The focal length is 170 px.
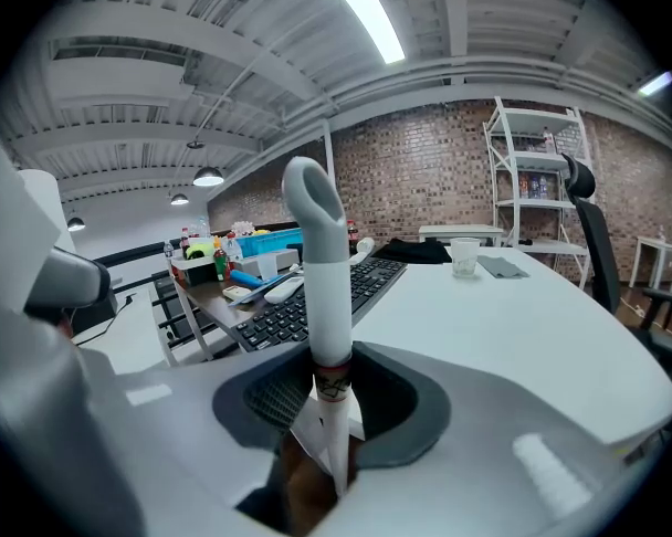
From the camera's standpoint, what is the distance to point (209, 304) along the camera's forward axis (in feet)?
1.245

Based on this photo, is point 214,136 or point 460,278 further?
point 214,136

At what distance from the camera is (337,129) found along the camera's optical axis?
2.054 metres

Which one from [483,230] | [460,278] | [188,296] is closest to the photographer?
[460,278]

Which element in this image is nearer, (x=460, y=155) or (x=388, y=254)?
(x=388, y=254)

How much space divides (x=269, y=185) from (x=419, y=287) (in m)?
3.594

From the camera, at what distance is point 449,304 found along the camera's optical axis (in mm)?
259

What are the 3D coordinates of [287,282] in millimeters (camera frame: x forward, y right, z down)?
(441, -130, 38)

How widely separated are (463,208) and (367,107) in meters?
1.900

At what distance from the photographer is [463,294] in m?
0.279

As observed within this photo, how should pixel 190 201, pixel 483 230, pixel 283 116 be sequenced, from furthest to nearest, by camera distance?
pixel 190 201, pixel 283 116, pixel 483 230

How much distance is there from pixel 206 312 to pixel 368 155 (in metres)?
2.467

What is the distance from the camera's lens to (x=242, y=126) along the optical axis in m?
2.183

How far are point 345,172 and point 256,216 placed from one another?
7.638ft

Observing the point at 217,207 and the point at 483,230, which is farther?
the point at 217,207

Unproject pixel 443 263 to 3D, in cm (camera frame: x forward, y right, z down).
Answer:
(46.9, 33.8, -1.3)

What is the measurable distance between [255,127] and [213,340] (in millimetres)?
3474

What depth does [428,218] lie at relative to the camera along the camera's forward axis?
74.02 inches

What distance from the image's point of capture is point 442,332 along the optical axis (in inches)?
7.90

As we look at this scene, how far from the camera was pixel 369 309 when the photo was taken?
28.3 cm

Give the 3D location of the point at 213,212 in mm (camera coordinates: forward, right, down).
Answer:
(4630, -4071, -1817)

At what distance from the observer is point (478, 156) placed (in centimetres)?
135.9

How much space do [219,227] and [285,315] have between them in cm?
586.9
